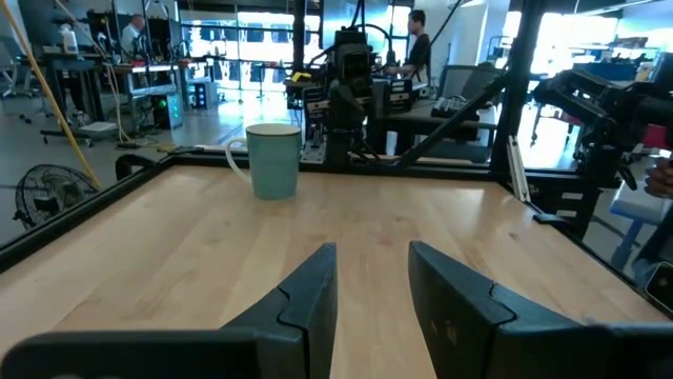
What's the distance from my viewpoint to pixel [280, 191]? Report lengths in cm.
59.5
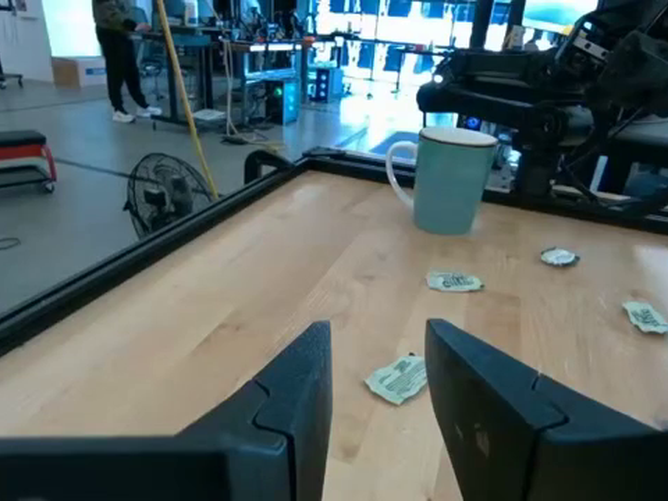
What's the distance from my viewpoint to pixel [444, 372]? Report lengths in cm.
9.1
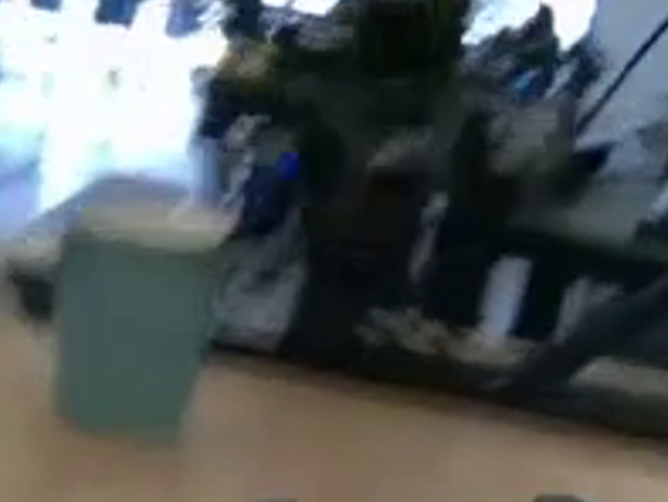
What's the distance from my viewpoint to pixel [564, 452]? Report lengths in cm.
72.0
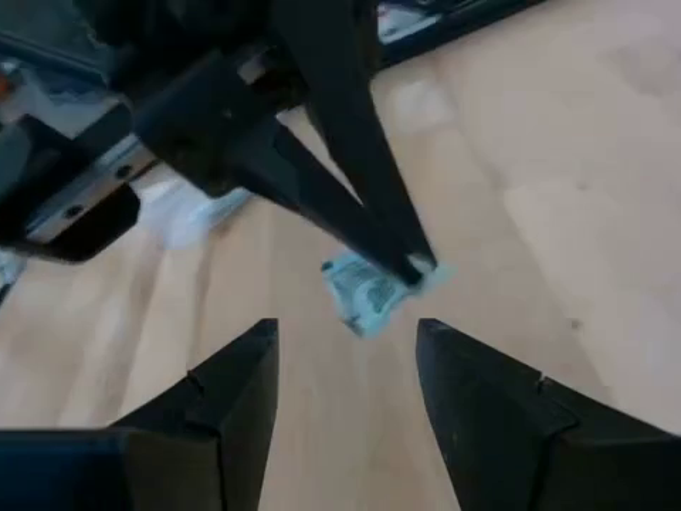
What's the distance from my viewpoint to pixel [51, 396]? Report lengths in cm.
28.0
